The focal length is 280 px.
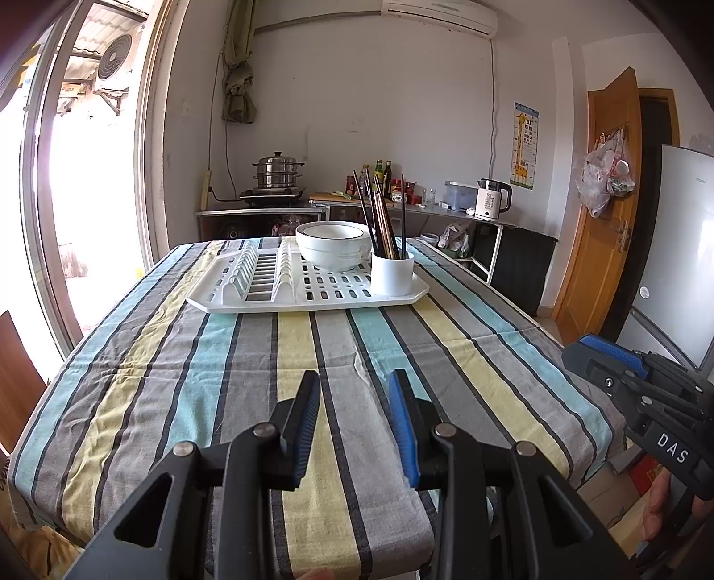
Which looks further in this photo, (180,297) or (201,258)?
(201,258)

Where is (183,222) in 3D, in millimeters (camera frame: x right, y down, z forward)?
(-877, -435, 1178)

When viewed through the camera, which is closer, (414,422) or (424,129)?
(414,422)

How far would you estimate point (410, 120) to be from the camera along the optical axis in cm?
148.6

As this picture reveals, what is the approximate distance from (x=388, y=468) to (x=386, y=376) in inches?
4.34

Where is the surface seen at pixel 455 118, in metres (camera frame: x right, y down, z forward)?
(0.702, -1.294, 1.458)

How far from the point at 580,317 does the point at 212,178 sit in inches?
98.89

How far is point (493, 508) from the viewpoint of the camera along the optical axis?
0.481 feet

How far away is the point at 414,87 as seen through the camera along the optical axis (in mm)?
1373

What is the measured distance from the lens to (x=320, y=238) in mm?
455

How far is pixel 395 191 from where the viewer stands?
64.06 inches

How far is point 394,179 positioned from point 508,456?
185.1cm

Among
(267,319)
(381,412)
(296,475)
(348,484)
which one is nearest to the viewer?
(296,475)

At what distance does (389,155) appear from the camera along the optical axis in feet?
5.251

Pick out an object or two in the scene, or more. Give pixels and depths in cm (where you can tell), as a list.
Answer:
- striped tablecloth (313, 366)
- steamer pot (277, 172): 136.6 cm
- kettle (491, 199): 130.8 cm
- fridge (678, 250)
- white cup (393, 275): 41.2 cm
- white dish rack tray (250, 304): 37.7 cm

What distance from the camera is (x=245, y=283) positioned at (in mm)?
431

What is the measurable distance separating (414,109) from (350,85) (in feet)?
1.500

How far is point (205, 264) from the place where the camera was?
1.765 feet
